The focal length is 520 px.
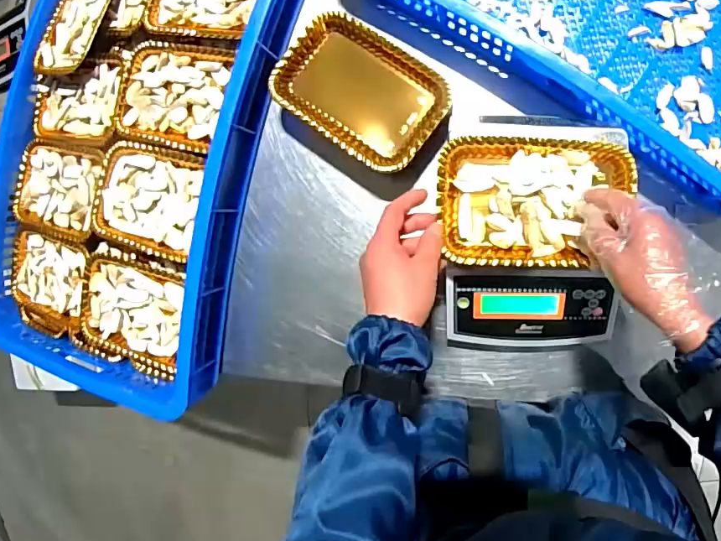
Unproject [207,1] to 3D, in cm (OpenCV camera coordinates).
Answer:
(-21.7, -33.6, 57.6)

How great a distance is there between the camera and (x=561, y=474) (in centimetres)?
37.2

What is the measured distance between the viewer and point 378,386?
38.1 cm

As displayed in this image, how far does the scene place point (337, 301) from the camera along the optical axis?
0.63 meters

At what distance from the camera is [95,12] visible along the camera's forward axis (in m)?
0.58

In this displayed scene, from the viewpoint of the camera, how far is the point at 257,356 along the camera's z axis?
65.6 centimetres

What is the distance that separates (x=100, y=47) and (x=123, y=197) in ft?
0.70

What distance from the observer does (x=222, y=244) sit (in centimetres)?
60.9

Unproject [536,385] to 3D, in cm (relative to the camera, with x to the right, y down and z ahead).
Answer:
(21.2, 14.1, 59.3)

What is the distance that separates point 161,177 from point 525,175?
0.43 m

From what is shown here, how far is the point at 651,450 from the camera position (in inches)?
15.52

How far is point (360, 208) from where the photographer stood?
611 millimetres

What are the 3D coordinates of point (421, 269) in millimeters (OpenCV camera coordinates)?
(51, -1, 428)

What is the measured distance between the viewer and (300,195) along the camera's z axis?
62.5 cm
